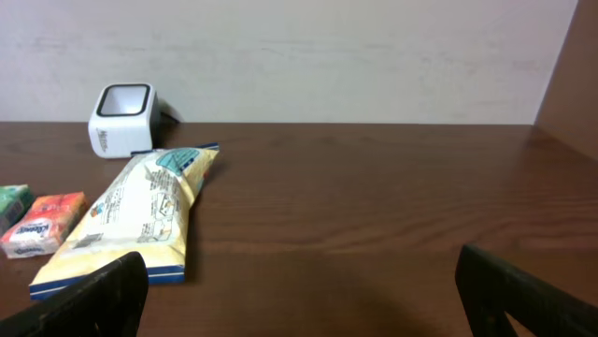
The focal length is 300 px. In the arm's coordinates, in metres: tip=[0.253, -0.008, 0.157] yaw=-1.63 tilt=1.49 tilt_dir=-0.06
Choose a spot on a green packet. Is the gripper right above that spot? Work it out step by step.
Green packet: pixel (17, 197)
Where the gripper would land: below the picture
Error right in the picture ≈ -0.321 m
Error up in the picture ≈ 0.214 m
Picture right, in the arm's axes = (cos(yaw), sin(yaw)) = (cos(-1.63), sin(-1.63)) = (-0.059, -0.998)
Picture up, in the arm's axes = (-sin(yaw), cos(yaw)) = (0.998, -0.059)
Move = error right × picture right + error up × picture up = -0.321 × (-0.059, -0.998) + 0.214 × (0.998, -0.059) = (0.233, 0.308) m
New position = tip + move = (0.253, -0.008) + (0.233, 0.308) = (0.486, 0.300) m
Length of the move = √(0.233² + 0.308²) = 0.386 m
Lined up (within 0.02 m)? 0.386 ≥ 0.02, so no
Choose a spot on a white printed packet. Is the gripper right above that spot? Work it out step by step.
White printed packet: pixel (135, 219)
Where the gripper would land: below the picture
Error right in the picture ≈ -0.161 m
Error up in the picture ≈ 0.172 m
Picture right, in the arm's axes = (cos(yaw), sin(yaw)) = (cos(-1.63), sin(-1.63)) = (-0.059, -0.998)
Picture up, in the arm's axes = (-sin(yaw), cos(yaw)) = (0.998, -0.059)
Move = error right × picture right + error up × picture up = -0.161 × (-0.059, -0.998) + 0.172 × (0.998, -0.059) = (0.181, 0.151) m
New position = tip + move = (0.253, -0.008) + (0.181, 0.151) = (0.434, 0.143) m
Length of the move = √(0.181² + 0.151²) = 0.236 m
Lined up (within 0.02 m)? 0.236 ≥ 0.02, so no
